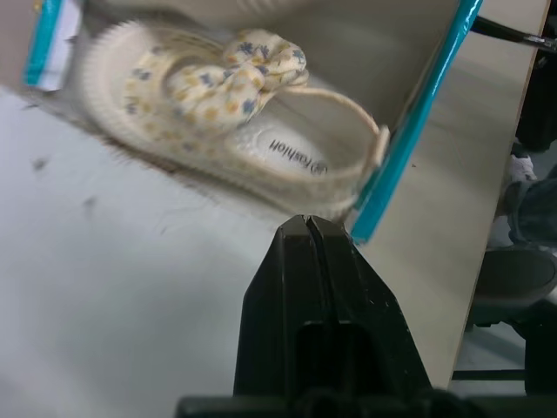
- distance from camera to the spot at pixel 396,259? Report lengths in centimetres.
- 23.9 centimetres.
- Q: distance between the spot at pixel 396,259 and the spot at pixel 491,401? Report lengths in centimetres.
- 19.4 centimetres.
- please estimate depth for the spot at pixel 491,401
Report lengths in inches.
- 2.1 inches.
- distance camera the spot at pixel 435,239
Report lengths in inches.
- 10.0 inches.
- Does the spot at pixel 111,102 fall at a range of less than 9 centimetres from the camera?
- No.
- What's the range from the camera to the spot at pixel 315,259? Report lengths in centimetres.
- 7.1 centimetres.
